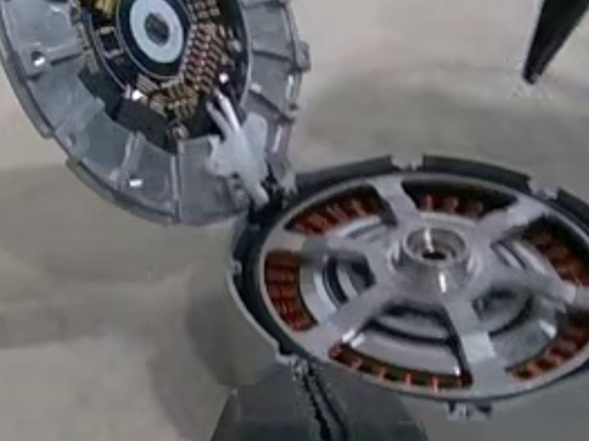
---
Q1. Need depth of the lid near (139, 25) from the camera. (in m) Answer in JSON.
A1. {"result_m": 0.193}

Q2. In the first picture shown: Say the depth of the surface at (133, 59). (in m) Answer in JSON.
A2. {"result_m": 0.191}

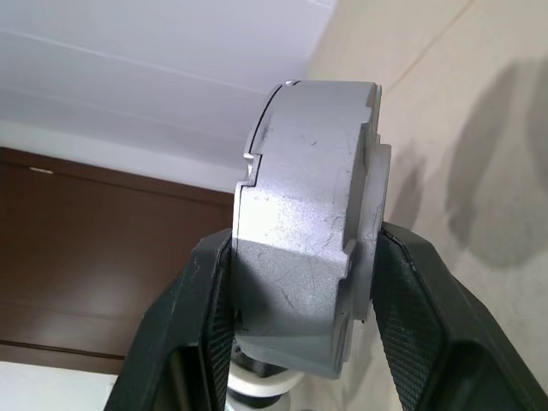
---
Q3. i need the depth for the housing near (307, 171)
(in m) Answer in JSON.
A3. {"result_m": 0.083}

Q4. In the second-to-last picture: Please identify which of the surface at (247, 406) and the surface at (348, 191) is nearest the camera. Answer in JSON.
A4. {"result": "surface at (247, 406)"}

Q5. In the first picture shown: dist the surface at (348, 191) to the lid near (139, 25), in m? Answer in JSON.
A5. {"result_m": 0.065}

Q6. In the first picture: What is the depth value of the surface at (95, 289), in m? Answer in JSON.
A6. {"result_m": 0.236}

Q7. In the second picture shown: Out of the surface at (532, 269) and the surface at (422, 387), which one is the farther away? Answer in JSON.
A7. {"result": "surface at (532, 269)"}

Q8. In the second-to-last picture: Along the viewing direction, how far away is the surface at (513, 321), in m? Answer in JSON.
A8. {"result_m": 0.190}

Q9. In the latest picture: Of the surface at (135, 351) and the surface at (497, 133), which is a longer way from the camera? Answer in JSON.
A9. {"result": "surface at (497, 133)"}

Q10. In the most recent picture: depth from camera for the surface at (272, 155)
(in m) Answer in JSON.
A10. {"result_m": 0.087}

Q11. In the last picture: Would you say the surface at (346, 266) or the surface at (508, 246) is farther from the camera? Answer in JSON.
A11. {"result": "surface at (508, 246)"}

